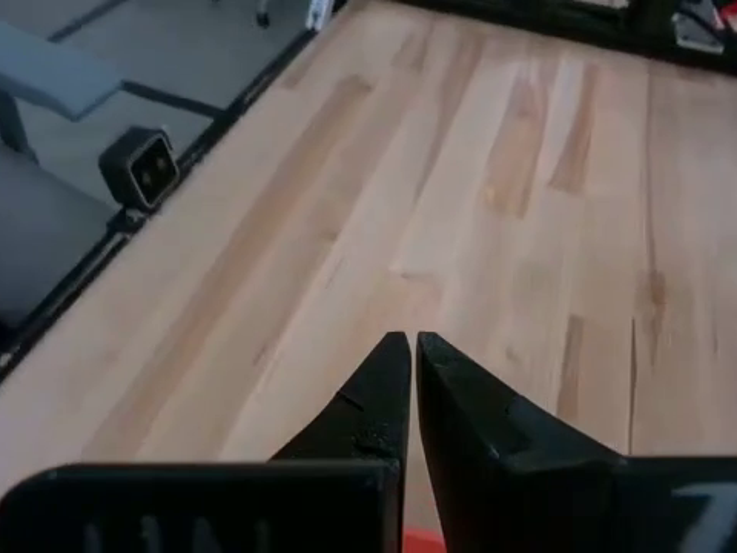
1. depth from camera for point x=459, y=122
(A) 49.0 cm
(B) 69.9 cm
A
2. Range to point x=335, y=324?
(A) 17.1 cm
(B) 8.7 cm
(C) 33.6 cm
C
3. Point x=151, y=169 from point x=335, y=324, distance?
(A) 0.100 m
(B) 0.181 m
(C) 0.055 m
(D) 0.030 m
B
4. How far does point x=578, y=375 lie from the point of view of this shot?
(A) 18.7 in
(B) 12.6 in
B
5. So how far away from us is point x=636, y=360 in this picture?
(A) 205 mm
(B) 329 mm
B
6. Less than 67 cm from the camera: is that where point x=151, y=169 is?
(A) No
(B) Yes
B
